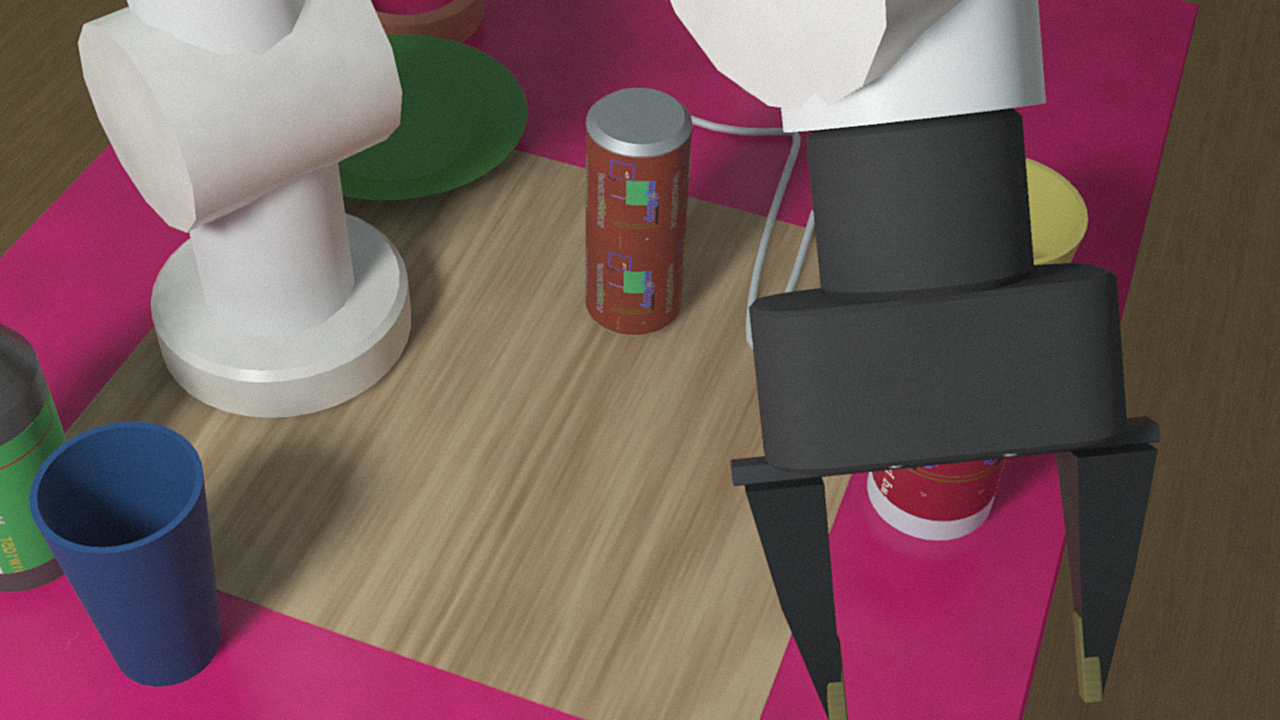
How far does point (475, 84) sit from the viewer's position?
1.02 m

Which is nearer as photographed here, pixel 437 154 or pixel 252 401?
pixel 252 401

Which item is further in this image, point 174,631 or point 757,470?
point 174,631

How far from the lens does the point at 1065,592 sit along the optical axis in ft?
5.88

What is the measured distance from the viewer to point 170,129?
705mm

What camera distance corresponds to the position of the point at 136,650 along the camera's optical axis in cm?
70.9

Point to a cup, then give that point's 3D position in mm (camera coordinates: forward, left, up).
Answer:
(151, 575), at (667, 199, -88)

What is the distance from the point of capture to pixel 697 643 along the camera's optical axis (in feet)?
2.49

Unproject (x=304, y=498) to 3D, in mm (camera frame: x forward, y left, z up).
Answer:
(811, 166, -69)

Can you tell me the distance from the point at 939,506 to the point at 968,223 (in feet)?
1.11

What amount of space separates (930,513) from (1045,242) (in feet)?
0.56

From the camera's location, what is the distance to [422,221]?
953 millimetres

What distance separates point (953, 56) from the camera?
456 mm

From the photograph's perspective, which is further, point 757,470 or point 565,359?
point 565,359

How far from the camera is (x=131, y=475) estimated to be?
0.71 metres

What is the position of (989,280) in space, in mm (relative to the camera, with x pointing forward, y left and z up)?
(473, -101, 23)

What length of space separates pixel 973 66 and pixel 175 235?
0.60 meters

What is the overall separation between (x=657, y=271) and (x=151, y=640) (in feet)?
1.03
